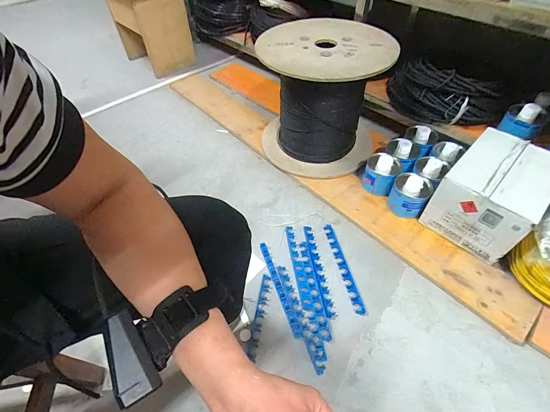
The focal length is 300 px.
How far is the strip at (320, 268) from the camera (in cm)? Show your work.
Edges: (306, 225), (332, 318)
Real size ~ 24.6 cm
Apparent size = sqrt((332 - 306)**2 + (318 - 225)**2) = 97 px
Depth = focal length * real size / apparent size = 300 * 24.6 / 97 = 76.1 cm
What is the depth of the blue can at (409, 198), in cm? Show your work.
Edges: (418, 175), (399, 216)
Real size ~ 13.0 cm
Apparent size = sqrt((418 - 399)**2 + (216 - 175)**2) = 45 px
Depth = focal length * real size / apparent size = 300 * 13.0 / 45 = 86.7 cm
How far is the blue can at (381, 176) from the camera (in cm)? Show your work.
Edges: (390, 155), (369, 193)
Real size ~ 13.1 cm
Apparent size = sqrt((390 - 369)**2 + (193 - 155)**2) = 43 px
Depth = focal length * real size / apparent size = 300 * 13.1 / 43 = 91.4 cm
